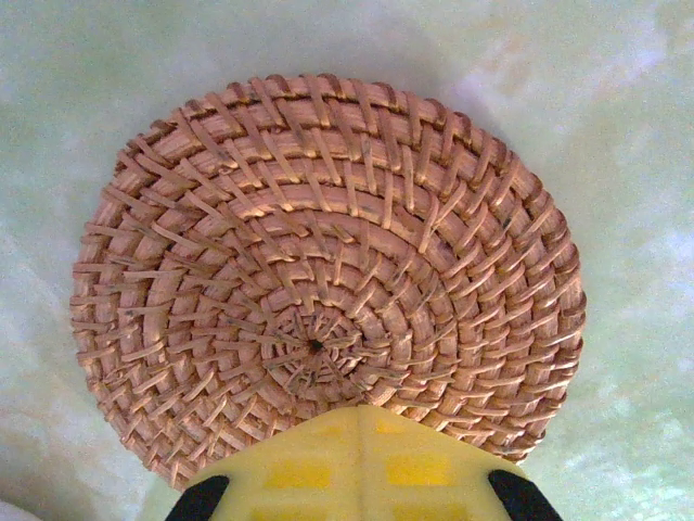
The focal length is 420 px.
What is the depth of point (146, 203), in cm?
7.8
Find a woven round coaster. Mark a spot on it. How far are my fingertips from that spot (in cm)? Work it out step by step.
Where the fingertips would meet: pixel (358, 426), depth ≈ 9.3 cm
Woven round coaster: pixel (311, 244), depth ≈ 8.0 cm
Ahead = object depth - fingertip depth = 8.0 - 9.3 = -1.3 cm
Right of the fingertips ≈ -0.9 cm
Down from the fingertips ≈ -4.0 cm
Distance = √(ahead² + right² + down²) = √((-1.3)² + (-0.9)² + (-4.0)²) = 4.3 cm
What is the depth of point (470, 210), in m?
0.075
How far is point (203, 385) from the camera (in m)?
0.089
